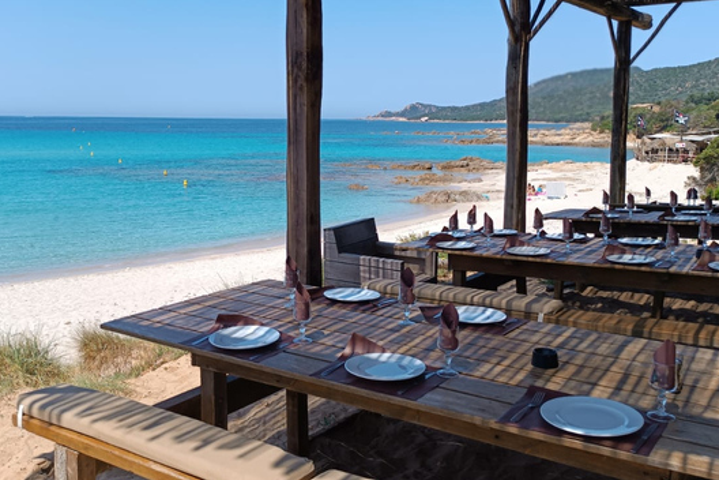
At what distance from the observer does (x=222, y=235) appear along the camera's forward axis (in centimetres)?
1423

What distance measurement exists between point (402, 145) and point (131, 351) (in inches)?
2148

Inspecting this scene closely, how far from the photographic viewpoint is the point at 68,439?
208cm

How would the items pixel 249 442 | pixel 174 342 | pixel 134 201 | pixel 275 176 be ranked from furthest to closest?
pixel 275 176 → pixel 134 201 → pixel 174 342 → pixel 249 442

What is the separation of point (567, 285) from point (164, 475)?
4751mm

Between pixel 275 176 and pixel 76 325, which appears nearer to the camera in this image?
pixel 76 325

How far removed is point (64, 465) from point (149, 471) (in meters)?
0.60

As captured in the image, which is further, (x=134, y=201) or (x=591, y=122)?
(x=591, y=122)

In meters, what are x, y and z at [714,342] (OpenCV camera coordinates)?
(1.68, 0.49, 3.27)

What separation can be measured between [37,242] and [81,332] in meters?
8.69

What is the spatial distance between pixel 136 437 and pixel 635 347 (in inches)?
66.0

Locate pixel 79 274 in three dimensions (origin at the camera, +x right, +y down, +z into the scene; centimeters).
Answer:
(-431, 54, 1011)

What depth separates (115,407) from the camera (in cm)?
219

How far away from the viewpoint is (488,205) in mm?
17663

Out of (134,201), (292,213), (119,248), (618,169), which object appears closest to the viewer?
(292,213)

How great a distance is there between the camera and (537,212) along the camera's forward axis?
5.02m

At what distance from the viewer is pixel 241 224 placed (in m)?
15.7

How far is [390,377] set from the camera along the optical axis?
1.97 meters

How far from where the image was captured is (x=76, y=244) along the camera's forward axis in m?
12.7

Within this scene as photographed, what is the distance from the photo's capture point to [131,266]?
10.8 meters

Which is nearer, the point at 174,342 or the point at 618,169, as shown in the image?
the point at 174,342

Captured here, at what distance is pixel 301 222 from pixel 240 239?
10.0 metres

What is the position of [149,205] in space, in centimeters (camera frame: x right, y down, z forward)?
(-611, -100, 1921)
